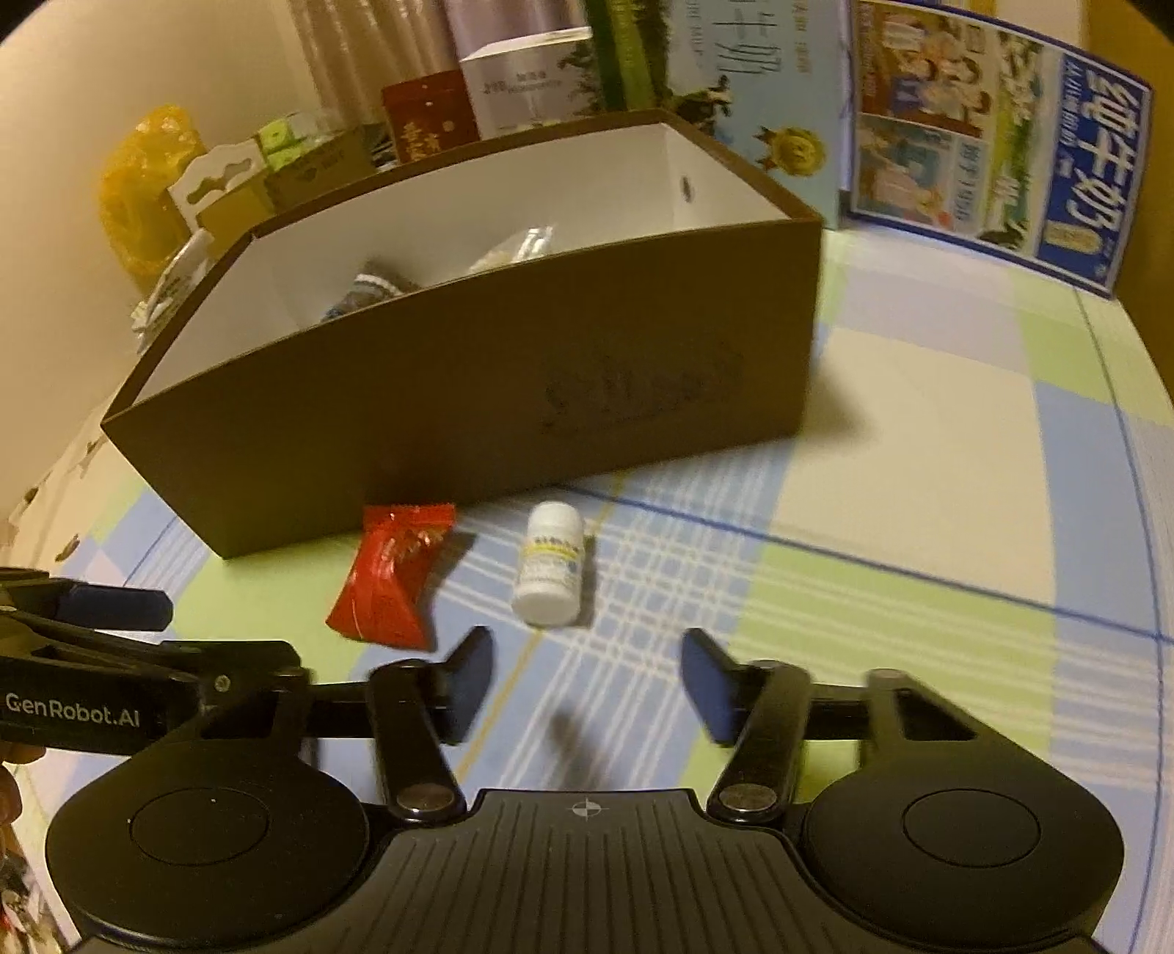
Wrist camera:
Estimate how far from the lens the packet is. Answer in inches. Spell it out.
Nine inches
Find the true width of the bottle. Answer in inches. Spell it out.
One inch
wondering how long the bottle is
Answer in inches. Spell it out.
Two inches
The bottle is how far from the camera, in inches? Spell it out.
Eight inches
